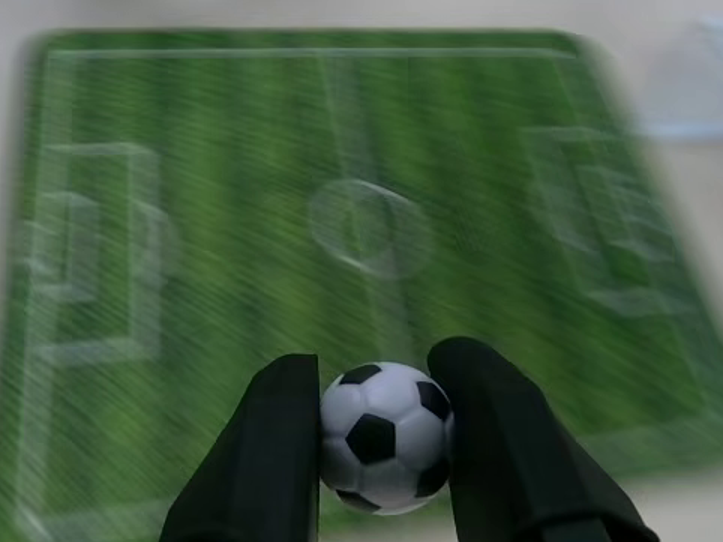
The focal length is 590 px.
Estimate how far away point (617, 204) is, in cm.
23.9
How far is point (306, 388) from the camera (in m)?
0.08
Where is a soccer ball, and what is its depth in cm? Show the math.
Location: (386, 437)
Opposite edges: (384, 514), (388, 362)
Apparent size = √((388 − 384)² + (514 − 362)²) = 152 px
Physical size ≈ 2.2 cm
Distance from the camera = focal length × physical size / apparent size = 590 × 2.2 / 152 = 8.5 cm
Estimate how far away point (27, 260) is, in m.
0.19
